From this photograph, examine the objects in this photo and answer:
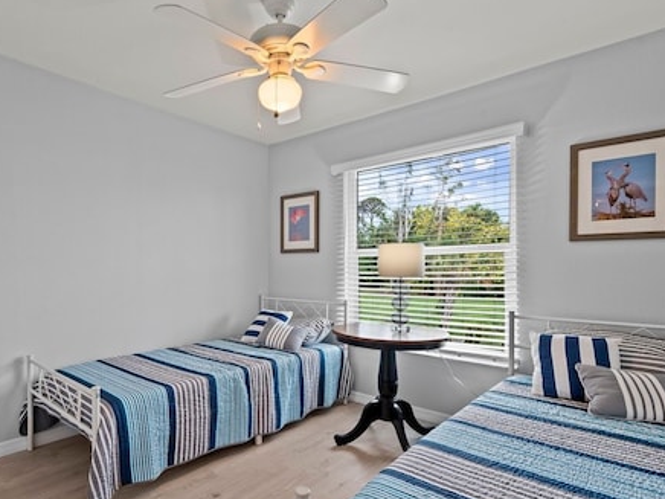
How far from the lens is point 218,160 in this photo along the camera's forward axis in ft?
12.9

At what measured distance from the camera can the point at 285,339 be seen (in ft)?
10.9

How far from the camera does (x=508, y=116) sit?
3097 millimetres

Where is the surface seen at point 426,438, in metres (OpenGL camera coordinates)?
(0.37, -0.76, -1.71)

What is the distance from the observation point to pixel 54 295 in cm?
270

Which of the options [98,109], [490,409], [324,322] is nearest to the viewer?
[490,409]

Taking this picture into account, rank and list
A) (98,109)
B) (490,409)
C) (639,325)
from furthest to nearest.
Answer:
(98,109), (639,325), (490,409)

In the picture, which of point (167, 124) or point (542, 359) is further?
point (167, 124)

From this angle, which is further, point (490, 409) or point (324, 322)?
point (324, 322)

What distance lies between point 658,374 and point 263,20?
2570 mm

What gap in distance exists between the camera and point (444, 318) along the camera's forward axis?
132 inches

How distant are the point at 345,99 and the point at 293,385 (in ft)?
7.16

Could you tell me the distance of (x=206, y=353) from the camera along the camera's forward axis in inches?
125

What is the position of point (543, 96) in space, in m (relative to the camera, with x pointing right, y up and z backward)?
(1.31, 0.96, -2.98)

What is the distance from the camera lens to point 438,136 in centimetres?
339

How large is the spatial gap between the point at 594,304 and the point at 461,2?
1853mm

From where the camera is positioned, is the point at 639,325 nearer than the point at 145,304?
Yes

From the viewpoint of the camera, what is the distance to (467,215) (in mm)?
3284

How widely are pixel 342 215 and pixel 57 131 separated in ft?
7.58

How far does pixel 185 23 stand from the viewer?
68.3 inches

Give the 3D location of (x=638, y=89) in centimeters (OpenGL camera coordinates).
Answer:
(168, 88, -269)

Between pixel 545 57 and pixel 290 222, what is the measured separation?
2354mm

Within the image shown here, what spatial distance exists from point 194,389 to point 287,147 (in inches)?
105
